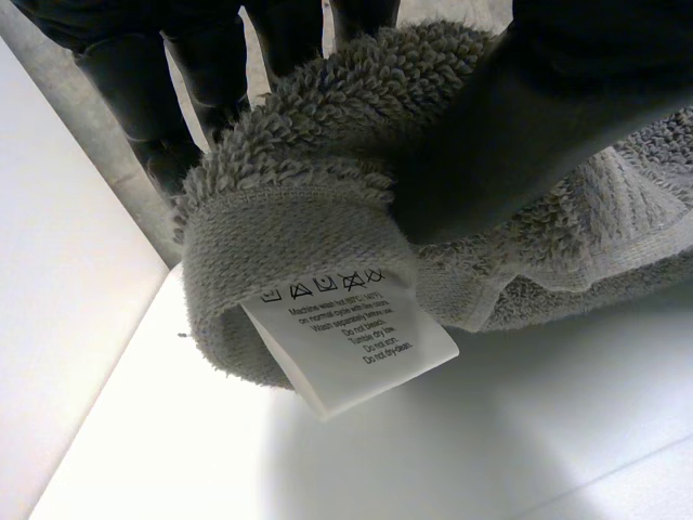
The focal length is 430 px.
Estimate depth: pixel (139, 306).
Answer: 49.8cm.
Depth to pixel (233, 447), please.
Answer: 22.9cm.
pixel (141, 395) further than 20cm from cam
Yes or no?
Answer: Yes.
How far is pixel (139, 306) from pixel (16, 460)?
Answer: 24.0cm.
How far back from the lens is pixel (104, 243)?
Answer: 49.7cm.
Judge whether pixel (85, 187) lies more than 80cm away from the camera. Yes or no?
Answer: No.
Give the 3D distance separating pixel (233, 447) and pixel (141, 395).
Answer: 14.1cm.
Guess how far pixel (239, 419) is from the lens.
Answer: 24.7cm.
